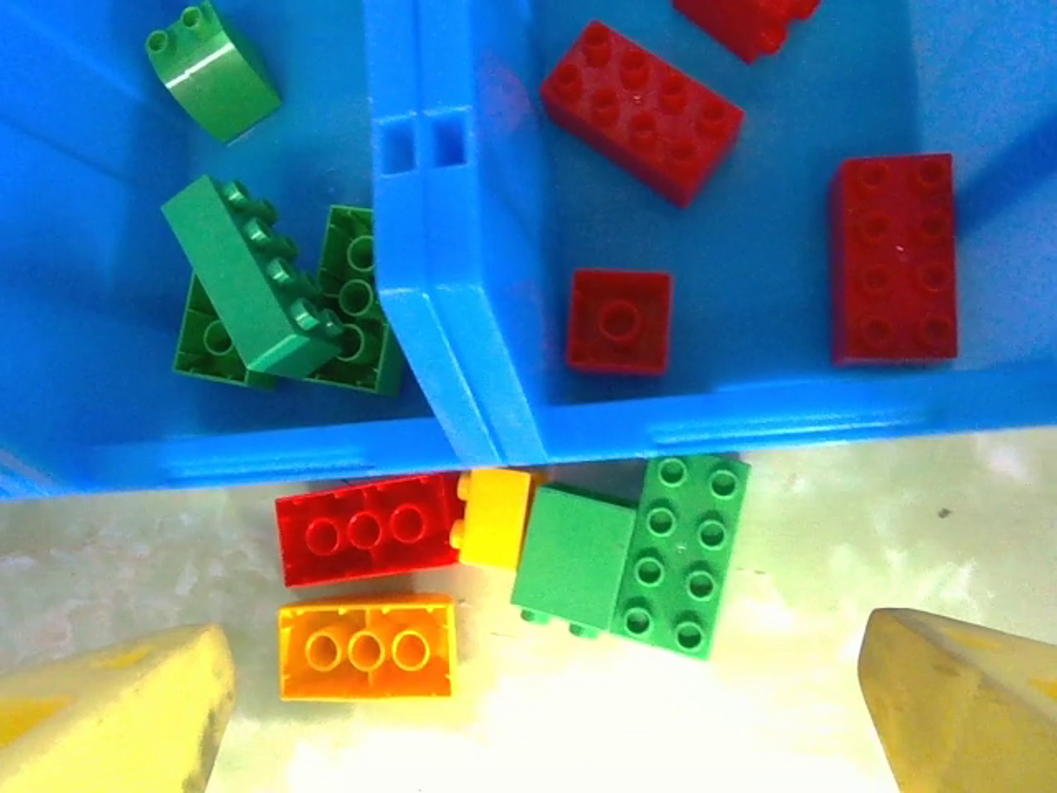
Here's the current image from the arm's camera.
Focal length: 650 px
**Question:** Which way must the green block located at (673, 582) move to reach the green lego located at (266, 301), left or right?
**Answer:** left

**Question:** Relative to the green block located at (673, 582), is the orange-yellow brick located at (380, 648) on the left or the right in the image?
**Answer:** left

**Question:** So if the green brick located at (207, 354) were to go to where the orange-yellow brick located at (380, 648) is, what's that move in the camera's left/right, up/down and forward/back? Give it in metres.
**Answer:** 0.073 meters right / 0.102 meters down / 0.027 meters back

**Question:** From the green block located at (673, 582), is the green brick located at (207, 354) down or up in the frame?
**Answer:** up

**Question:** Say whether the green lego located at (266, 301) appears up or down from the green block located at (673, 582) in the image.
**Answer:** up

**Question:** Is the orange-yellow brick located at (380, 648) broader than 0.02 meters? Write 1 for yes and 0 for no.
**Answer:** 1

